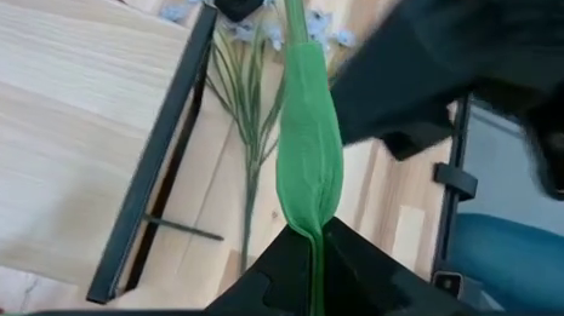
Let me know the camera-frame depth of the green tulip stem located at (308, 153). 3.8 in
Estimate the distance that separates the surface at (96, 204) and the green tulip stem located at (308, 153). 7.9 in
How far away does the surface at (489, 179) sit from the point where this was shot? 60.6 in
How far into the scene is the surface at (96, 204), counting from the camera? 9.8 in
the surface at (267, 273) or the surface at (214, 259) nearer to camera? The surface at (267, 273)
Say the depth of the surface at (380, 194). 18.3 in
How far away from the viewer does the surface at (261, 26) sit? 18.6 in
